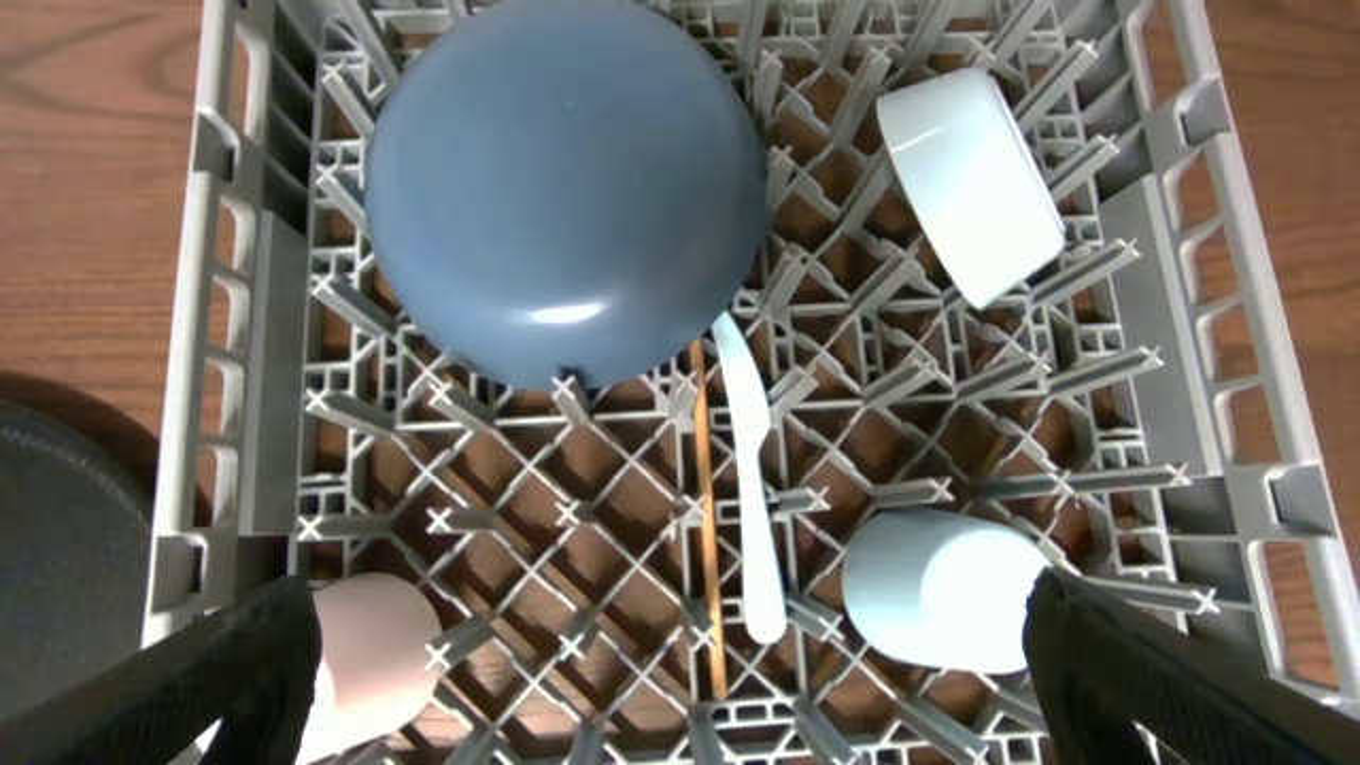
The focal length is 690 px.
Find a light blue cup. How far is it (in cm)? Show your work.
Location: (942, 591)
Endpoints: (922, 665), (958, 512)
Size in pixels = √((958 - 922)² + (665 - 512)²) = 157 px
True size ≈ 6.5 cm
Depth = focal length · true size / size in pixels = 690 · 6.5 / 157 = 28.6 cm
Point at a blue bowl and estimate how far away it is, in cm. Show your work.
Location: (566, 192)
Endpoints: (366, 194), (766, 194)
Size in pixels = 766 - 366 = 400 px
True size ≈ 18.2 cm
Depth = focal length · true size / size in pixels = 690 · 18.2 / 400 = 31.4 cm
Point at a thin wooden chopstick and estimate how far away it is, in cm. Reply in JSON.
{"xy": [706, 564], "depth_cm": 35.0}
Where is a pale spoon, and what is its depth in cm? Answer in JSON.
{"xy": [749, 500], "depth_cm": 34.8}
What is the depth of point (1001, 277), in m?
0.316
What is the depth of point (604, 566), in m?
0.368
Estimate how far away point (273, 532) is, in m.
0.334
